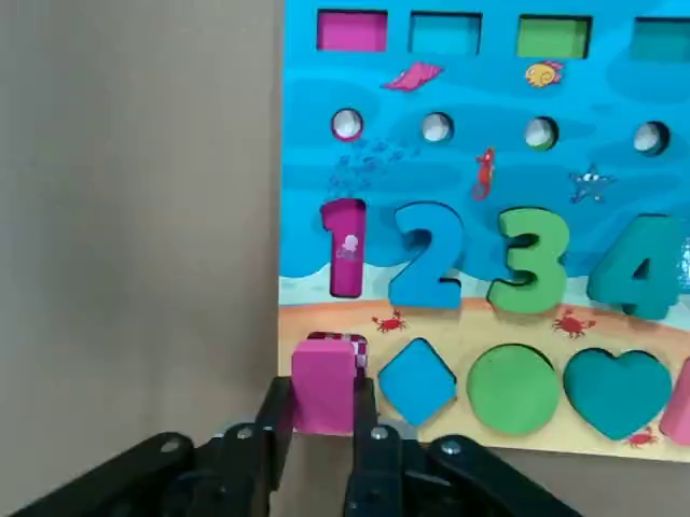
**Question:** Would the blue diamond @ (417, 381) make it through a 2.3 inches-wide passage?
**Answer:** yes

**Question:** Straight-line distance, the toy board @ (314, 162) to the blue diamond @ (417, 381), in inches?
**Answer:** approx 3.7 inches

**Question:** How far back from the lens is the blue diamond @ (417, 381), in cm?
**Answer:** Its depth is about 16.6 centimetres.

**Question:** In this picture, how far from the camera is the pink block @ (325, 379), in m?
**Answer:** Close to 0.148 metres.

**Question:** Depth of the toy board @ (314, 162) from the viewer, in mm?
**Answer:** Somewhere near 157 millimetres.

